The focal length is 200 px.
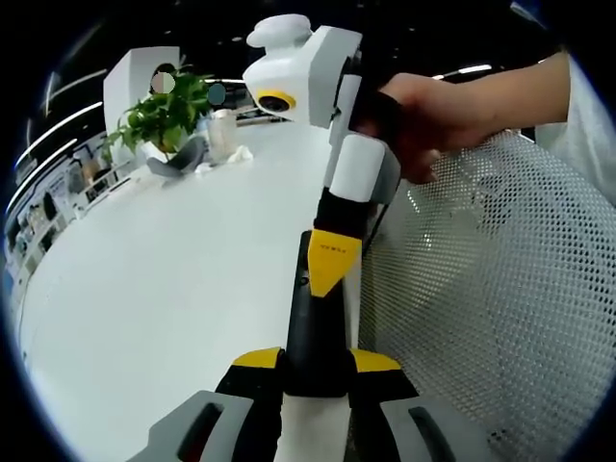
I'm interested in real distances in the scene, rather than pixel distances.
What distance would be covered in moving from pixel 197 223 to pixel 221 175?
0.190 metres

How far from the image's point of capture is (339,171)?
84mm

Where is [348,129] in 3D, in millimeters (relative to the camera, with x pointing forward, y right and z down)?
(79, 13, -53)

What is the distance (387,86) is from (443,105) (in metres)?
0.033

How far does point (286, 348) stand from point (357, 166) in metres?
0.110

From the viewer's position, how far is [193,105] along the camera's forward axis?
36.9 cm

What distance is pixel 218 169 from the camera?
41.6cm

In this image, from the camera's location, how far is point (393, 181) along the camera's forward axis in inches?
3.84

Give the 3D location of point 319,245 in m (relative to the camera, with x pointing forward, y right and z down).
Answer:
(0.102, 0.000, -0.001)

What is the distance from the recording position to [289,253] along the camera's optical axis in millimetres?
198

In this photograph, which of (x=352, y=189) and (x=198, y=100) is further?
(x=198, y=100)

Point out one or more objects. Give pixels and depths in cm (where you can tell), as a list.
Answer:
- potted plant (165, 115)
- black remote (319, 327): 11.8 cm
- cup (221, 130): 41.1 cm
- mesh chair (501, 288)

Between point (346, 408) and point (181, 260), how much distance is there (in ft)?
0.693

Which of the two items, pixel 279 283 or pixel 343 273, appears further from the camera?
pixel 279 283

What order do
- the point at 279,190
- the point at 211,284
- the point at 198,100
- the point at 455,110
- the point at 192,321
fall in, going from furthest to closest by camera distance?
the point at 198,100 → the point at 279,190 → the point at 211,284 → the point at 192,321 → the point at 455,110

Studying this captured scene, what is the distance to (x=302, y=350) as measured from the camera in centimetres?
10.8

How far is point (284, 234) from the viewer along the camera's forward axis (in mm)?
221

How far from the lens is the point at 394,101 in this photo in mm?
77
